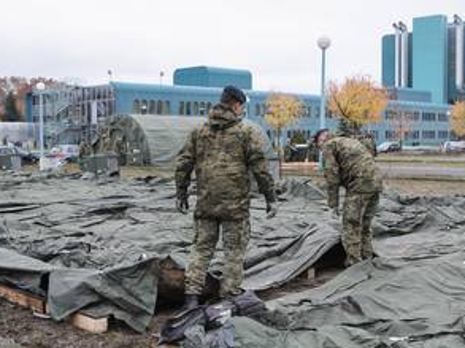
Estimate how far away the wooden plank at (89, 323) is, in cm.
619.5
